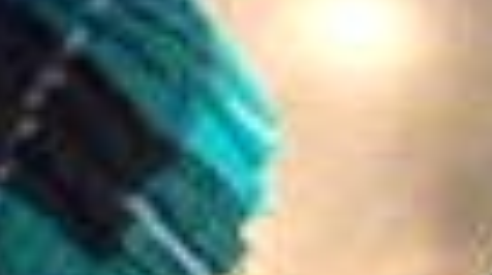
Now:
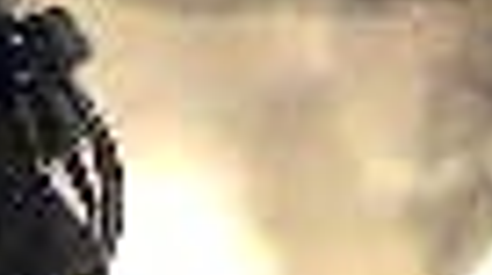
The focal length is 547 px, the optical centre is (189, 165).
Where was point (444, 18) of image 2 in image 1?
out of view
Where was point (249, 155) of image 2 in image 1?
out of view
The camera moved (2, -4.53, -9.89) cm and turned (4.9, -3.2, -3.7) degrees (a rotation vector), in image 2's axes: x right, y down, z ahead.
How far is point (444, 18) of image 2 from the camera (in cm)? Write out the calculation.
Match in image 1: out of view, so can't triangulate
Depth by eye ≈ 21.7 cm
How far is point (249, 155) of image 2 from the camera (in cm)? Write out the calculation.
Match in image 1: out of view, so can't triangulate
Depth by eye ≈ 19.2 cm
